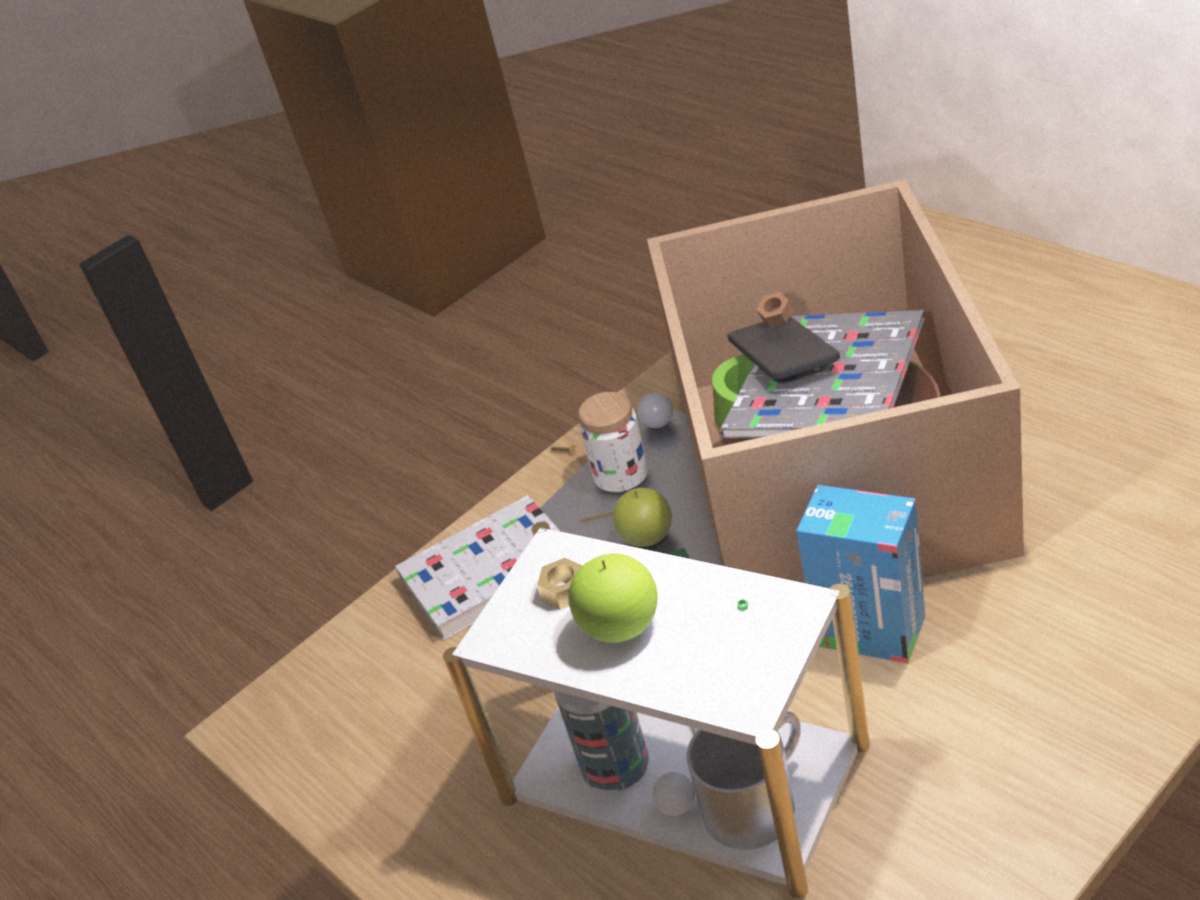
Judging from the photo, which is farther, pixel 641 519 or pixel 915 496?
pixel 641 519

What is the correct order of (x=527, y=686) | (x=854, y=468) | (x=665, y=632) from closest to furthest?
1. (x=665, y=632)
2. (x=854, y=468)
3. (x=527, y=686)

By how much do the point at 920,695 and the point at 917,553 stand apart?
134 millimetres

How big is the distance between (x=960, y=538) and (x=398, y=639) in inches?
23.68

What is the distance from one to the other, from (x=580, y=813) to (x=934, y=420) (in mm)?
490

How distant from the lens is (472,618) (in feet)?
5.132

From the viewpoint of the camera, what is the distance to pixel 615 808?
1335mm

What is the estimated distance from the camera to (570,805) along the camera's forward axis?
4.420 feet

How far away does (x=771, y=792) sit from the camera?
1149 millimetres

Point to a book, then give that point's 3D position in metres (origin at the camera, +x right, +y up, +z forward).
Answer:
(834, 384), at (0.240, 0.067, 1.490)

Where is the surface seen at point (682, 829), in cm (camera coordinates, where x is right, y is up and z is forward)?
(7.4, -34.0, 130.3)

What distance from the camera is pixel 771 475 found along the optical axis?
1.378m

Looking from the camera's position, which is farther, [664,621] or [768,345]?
[768,345]

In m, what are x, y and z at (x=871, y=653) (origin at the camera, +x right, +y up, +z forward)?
(0.265, -0.198, 1.420)

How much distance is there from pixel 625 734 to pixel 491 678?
24.1 cm

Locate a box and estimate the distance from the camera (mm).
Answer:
[868,563], 1336 mm

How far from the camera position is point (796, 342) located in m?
1.546

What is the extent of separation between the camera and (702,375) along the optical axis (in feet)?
5.846

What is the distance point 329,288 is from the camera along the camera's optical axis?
11.359 feet
